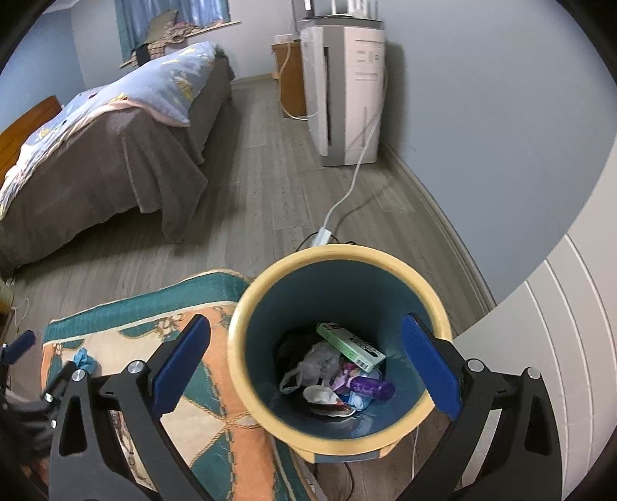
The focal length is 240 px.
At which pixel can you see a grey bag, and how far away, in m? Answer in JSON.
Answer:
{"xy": [319, 360], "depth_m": 0.383}

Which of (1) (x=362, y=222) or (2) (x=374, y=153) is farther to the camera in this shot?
(2) (x=374, y=153)

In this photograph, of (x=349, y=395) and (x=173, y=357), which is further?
(x=349, y=395)

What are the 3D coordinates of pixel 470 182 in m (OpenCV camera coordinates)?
(0.401, -0.170, 0.458)

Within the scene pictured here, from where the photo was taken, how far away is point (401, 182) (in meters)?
0.809

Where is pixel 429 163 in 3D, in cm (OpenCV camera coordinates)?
(37.8, -27.1, 62.0)

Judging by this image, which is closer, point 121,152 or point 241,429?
point 241,429

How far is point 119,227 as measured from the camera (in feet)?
2.619

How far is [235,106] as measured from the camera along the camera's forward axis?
1.592 m

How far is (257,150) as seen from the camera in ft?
3.410

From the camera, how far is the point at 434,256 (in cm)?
60.6

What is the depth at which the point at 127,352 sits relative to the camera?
0.260 meters

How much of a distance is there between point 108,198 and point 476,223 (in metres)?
1.073

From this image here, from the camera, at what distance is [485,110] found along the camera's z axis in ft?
1.060

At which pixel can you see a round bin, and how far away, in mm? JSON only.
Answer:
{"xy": [246, 328], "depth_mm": 257}

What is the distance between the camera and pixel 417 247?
2.067ft

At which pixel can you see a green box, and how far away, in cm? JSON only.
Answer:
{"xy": [349, 345], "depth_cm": 37.8}

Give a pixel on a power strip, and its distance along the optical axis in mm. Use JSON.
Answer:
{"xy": [322, 237], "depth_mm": 585}

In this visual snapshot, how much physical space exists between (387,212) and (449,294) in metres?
0.328

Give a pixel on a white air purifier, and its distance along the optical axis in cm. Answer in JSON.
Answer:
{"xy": [347, 96], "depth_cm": 67.4}

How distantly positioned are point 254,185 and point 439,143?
655mm

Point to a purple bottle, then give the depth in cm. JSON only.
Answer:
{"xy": [370, 387], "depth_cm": 30.5}

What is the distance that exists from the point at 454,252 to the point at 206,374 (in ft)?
2.097
